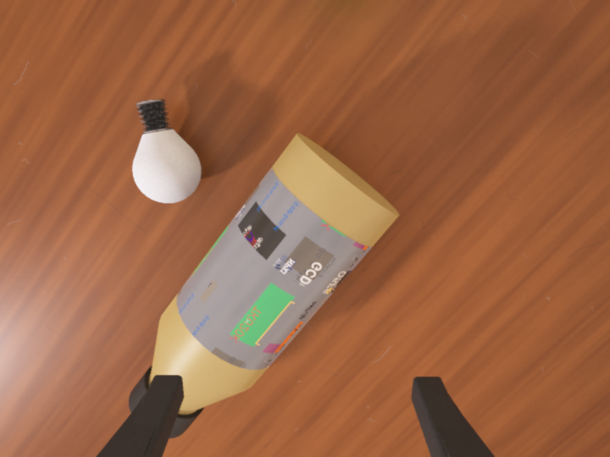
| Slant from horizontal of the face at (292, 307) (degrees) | 30 |
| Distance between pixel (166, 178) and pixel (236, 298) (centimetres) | 5 |
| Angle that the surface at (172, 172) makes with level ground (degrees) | 29 |
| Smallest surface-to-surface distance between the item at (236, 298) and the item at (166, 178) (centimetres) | 2 |
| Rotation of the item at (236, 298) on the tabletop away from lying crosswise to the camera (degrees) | 53 |
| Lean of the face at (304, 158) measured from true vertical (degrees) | 46 |
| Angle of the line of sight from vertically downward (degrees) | 15 |
